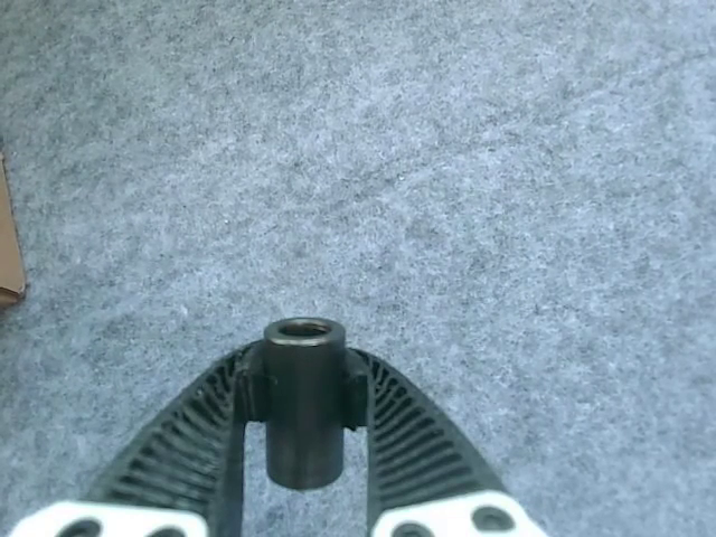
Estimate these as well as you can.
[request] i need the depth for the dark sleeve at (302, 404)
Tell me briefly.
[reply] The dark sleeve at (302, 404) sits 11.6 cm from the camera.
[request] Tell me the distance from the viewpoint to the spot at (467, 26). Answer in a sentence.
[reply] The spot at (467, 26) lies at roughly 20.0 cm from the camera.
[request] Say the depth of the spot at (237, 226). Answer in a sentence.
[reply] The spot at (237, 226) appears at a camera distance of 18.9 cm.
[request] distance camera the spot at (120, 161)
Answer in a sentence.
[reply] The spot at (120, 161) lies at roughly 20.9 cm from the camera.
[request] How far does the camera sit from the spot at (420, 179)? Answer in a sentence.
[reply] The image puts the spot at (420, 179) at a depth of 18.1 cm.
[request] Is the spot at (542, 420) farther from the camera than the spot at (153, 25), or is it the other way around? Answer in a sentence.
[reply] Comparing the spot at (153, 25) and the spot at (542, 420), the more distant object is the spot at (153, 25).
